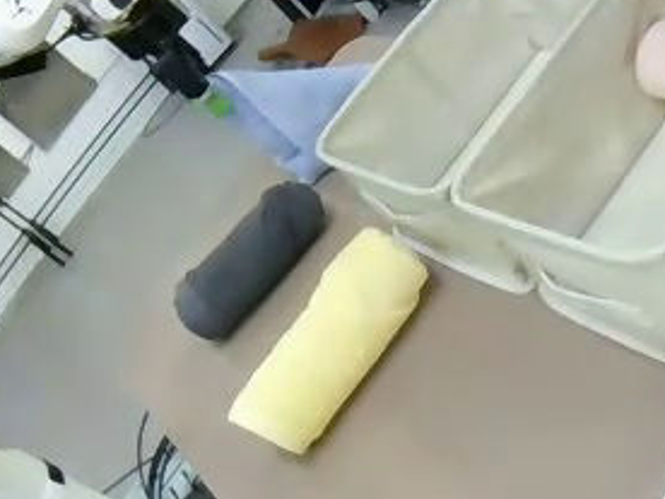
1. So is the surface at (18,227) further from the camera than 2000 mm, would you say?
yes
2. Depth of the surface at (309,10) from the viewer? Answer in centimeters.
392.7 cm
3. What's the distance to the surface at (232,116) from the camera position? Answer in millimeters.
1065 mm
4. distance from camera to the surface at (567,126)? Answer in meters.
0.688 m
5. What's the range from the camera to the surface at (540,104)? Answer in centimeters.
67.0 cm
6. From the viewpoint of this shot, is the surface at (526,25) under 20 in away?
no
